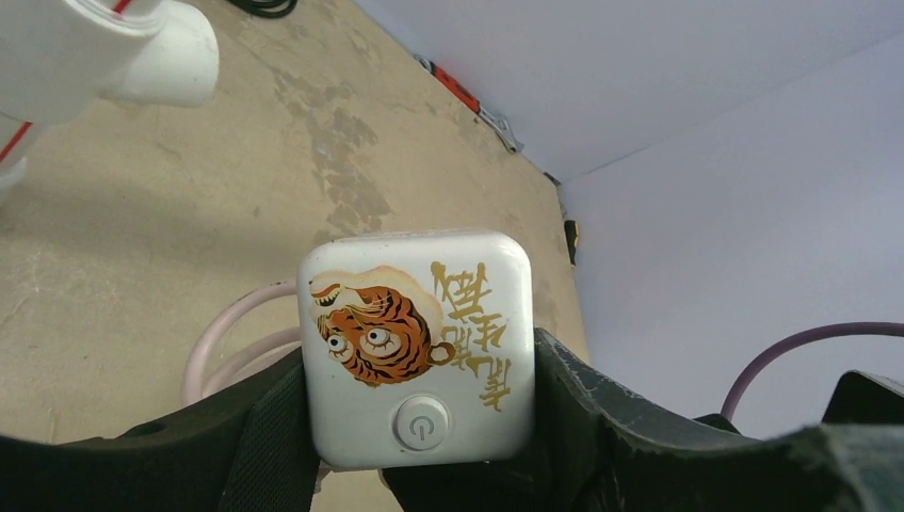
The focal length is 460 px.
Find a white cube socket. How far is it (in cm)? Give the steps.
Location: (416, 306)
Edge pixels: (410, 233), (426, 464)
Size in the image = sqrt((426 - 410)^2 + (464 - 233)^2) = 232 px
Physical size: about 5.4 cm
Depth = focal length * physical size / size in the image = 460 * 5.4 / 232 = 10.7 cm
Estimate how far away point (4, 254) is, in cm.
22.5
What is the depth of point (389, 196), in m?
0.491
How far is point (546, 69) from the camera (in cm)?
72.5
